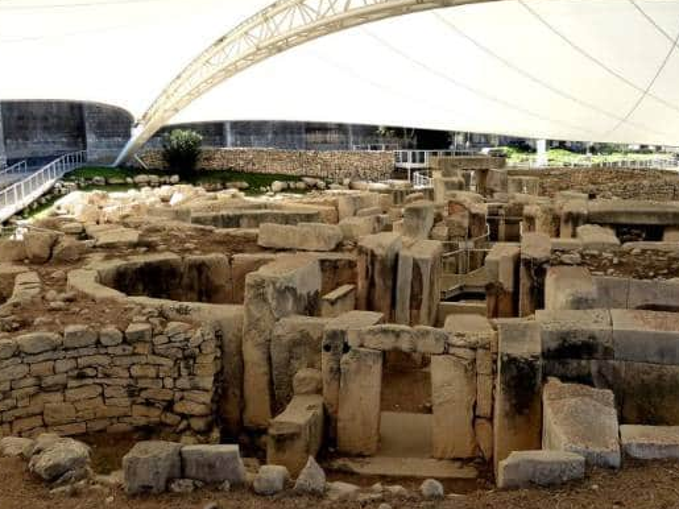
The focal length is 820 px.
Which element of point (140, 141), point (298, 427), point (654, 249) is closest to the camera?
point (298, 427)

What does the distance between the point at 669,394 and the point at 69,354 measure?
542 centimetres

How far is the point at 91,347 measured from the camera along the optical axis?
7.83m

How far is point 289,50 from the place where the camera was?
2482 centimetres

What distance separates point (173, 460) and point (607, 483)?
2.58m

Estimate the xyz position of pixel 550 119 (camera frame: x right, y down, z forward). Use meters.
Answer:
(6.60, -4.23, 25.24)

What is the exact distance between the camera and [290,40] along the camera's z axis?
73.3 feet

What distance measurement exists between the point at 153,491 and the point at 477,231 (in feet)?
41.9

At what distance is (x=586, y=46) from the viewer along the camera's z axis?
63.9ft

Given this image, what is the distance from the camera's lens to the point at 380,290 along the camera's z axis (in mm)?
11038

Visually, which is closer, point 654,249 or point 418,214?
point 654,249

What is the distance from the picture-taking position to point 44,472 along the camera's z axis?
5127 mm

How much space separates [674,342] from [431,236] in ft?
29.2

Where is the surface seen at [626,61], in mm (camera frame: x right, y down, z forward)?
(6987, -4703, 19498)

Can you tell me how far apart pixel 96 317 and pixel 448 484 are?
12.6 ft

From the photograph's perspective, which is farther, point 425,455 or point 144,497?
point 425,455

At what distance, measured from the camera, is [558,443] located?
516cm

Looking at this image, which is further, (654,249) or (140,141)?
(140,141)

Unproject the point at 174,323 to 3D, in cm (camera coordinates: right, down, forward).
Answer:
(-159, 67, 807)

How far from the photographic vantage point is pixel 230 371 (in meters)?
8.51

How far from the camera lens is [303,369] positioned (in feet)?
27.1

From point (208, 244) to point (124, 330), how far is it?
173 inches

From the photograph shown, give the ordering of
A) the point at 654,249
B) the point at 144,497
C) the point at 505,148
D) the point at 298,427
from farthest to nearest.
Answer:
the point at 505,148 → the point at 654,249 → the point at 298,427 → the point at 144,497
